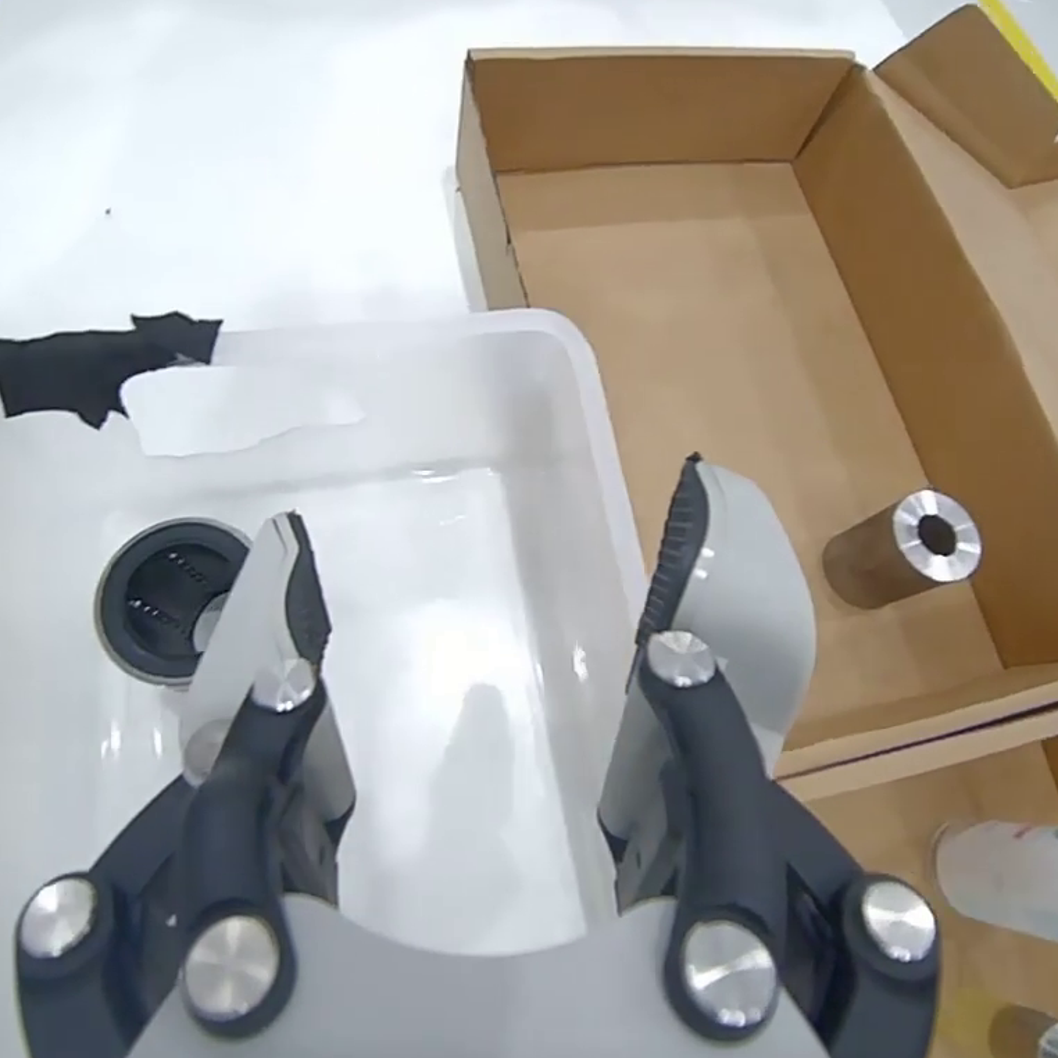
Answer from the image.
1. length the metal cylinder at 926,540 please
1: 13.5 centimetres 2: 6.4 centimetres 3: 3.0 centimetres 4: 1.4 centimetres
2
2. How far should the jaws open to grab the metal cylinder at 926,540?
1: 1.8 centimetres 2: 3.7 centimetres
2
